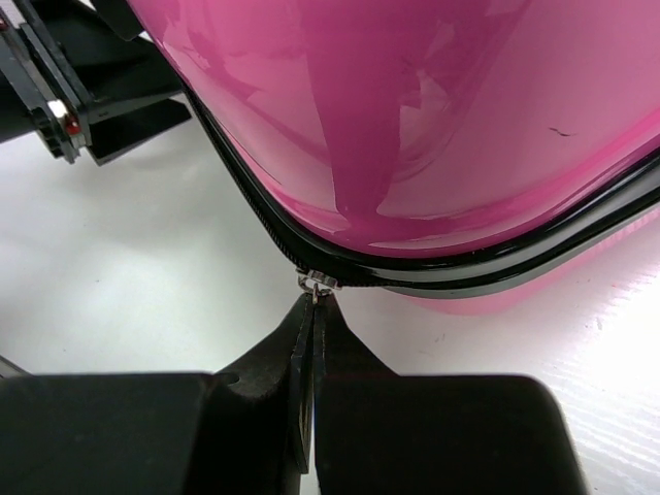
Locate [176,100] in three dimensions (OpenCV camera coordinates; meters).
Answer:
(-0.121, -0.117, 0.315)

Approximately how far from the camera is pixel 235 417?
0.04 meters

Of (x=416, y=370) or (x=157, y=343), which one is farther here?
(x=157, y=343)

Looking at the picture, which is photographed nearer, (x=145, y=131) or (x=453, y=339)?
(x=453, y=339)

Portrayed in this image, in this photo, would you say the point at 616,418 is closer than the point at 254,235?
Yes

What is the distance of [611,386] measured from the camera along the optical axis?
0.624 feet

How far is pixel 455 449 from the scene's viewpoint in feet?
0.10

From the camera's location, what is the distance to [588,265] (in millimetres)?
210

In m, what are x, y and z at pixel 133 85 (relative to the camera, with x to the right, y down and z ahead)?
(-0.113, -0.094, 0.230)

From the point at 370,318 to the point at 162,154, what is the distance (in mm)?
249

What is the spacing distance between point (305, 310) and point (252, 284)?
168 mm

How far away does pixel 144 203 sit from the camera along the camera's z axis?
353mm

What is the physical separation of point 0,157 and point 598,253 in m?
0.61

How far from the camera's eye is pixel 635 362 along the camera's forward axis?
19.0 cm

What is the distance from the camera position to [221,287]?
293 millimetres

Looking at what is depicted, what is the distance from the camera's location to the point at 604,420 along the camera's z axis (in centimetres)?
18.7

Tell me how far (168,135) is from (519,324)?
328 mm

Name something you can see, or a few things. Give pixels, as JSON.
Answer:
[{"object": "shell", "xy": [413, 102]}]
